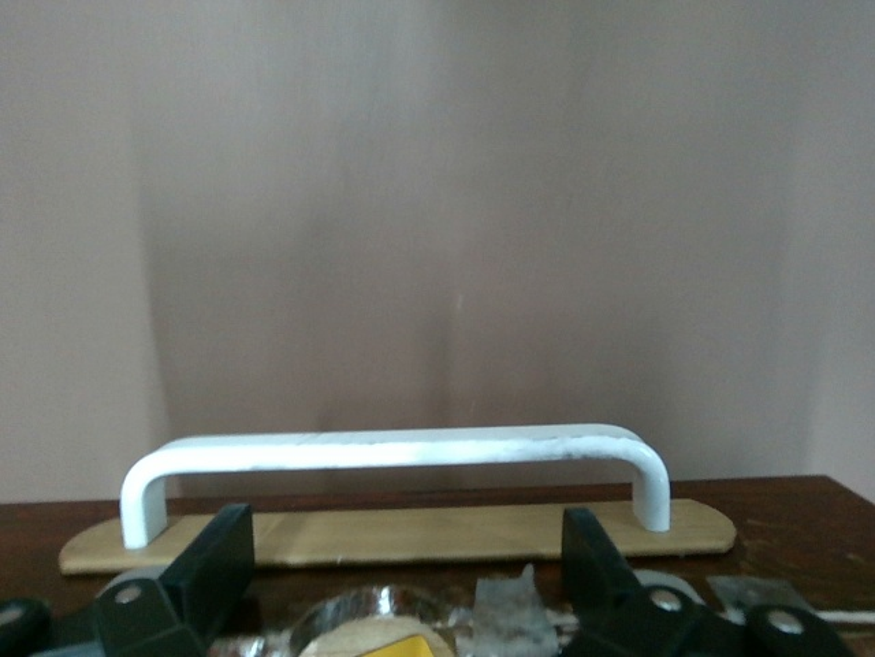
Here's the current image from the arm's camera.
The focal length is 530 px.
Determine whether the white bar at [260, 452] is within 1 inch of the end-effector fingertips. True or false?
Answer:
false
